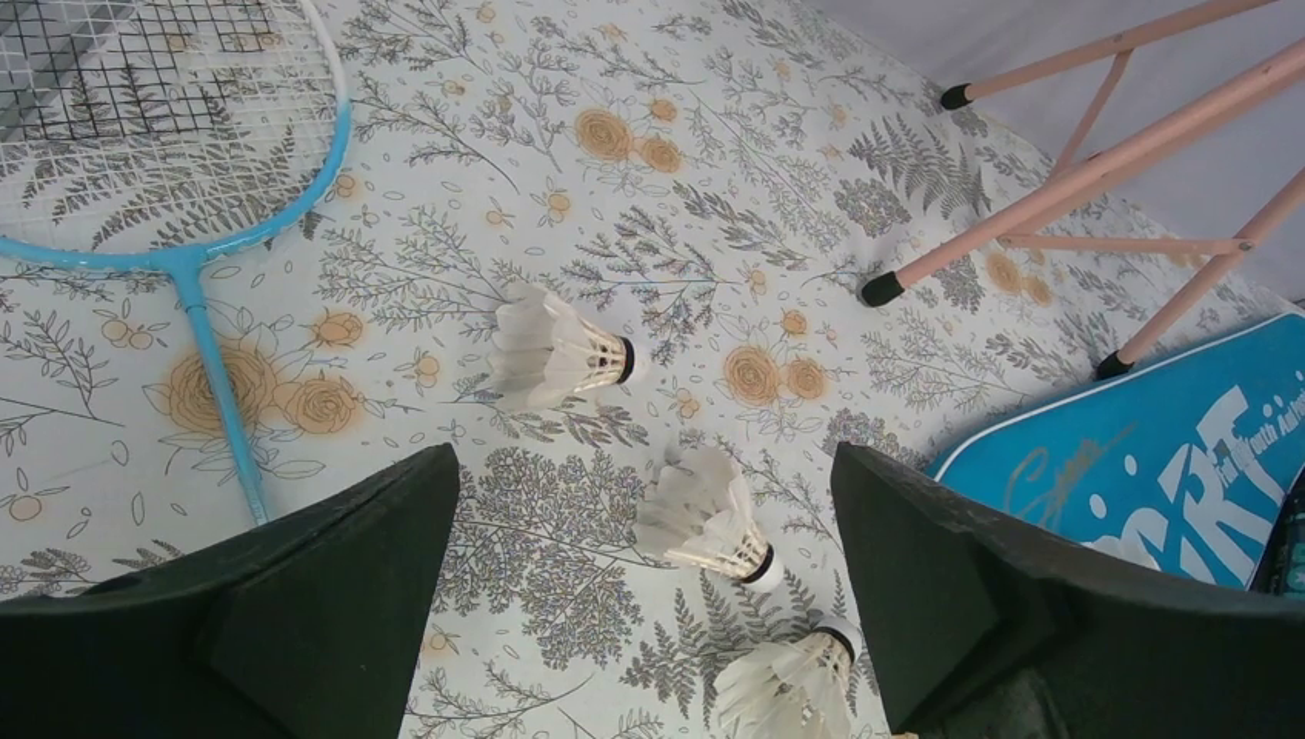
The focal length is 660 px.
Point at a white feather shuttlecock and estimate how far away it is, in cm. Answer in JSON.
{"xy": [780, 685], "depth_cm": 33.2}
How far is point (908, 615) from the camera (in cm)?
10.6
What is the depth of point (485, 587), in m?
0.307
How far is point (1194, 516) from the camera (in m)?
0.532
